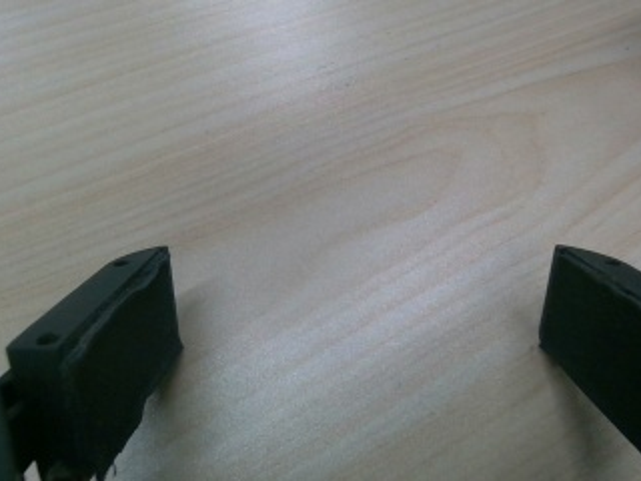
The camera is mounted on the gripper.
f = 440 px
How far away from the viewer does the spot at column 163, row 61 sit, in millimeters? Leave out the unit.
145
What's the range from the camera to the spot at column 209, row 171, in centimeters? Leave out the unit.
12.4
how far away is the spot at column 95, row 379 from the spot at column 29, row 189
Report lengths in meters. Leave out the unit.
0.088
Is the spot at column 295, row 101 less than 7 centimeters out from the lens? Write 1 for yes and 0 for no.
0
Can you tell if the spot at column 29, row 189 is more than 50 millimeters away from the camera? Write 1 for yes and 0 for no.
1
